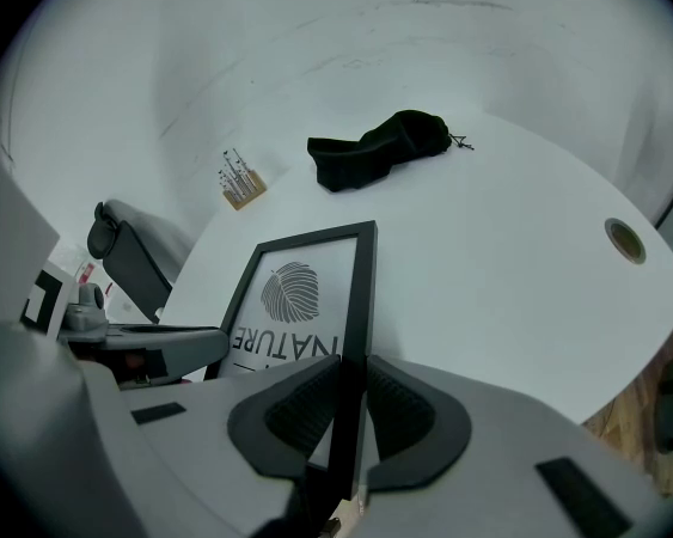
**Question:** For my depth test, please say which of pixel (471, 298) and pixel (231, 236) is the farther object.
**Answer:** pixel (231, 236)

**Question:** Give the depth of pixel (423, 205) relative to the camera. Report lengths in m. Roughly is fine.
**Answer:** approximately 0.20 m

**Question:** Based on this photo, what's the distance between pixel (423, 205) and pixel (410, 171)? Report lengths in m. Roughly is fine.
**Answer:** approximately 0.09 m

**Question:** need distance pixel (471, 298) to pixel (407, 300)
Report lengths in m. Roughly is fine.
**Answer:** approximately 0.05 m

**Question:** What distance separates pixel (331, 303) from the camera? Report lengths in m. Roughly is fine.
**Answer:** approximately 0.13 m

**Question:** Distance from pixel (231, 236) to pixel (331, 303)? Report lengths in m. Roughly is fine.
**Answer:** approximately 0.35 m

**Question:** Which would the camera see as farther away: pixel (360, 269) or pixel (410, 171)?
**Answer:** pixel (410, 171)

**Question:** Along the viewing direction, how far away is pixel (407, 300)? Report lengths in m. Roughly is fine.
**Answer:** approximately 0.15 m

